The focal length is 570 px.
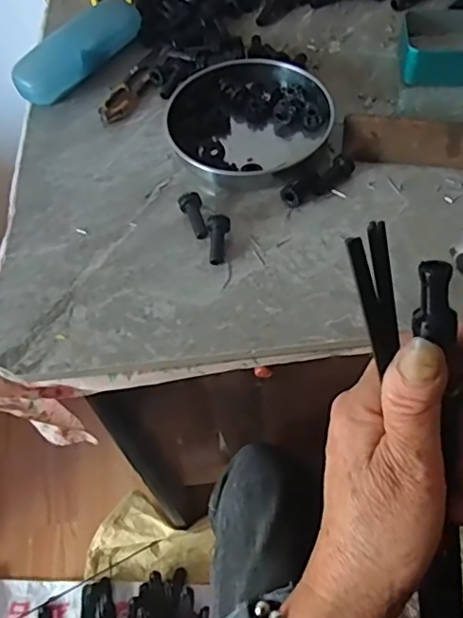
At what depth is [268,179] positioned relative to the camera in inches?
18.44

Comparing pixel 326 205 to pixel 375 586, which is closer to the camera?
pixel 375 586

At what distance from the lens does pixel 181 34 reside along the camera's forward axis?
0.588 metres

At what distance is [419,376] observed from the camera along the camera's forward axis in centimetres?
22.8

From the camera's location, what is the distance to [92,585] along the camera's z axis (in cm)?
104.7

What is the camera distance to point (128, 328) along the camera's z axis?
16.05 inches

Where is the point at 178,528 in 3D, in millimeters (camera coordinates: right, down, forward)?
(-92, 384, 1026)

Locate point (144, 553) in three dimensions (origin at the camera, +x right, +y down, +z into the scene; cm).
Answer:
(-16.1, 45.5, 109.2)

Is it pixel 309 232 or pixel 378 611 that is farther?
pixel 309 232

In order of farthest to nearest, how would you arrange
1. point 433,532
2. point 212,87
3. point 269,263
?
1. point 212,87
2. point 269,263
3. point 433,532

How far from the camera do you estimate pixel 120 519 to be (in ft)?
3.488

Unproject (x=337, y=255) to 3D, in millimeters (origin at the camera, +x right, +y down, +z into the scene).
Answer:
(80, -40, 430)

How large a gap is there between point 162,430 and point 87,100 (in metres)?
0.688

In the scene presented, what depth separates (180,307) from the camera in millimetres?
416

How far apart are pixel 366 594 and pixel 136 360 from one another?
0.215m

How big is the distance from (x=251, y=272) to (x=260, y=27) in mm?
329

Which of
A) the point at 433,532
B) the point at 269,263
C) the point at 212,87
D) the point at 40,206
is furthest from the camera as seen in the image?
the point at 212,87

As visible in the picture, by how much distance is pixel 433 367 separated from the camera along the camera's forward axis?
22.6 centimetres

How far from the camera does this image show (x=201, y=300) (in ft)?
1.371

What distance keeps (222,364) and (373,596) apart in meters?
0.191

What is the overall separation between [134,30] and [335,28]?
21.2cm

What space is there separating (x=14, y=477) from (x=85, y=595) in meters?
0.295

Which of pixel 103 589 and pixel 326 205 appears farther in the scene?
pixel 103 589
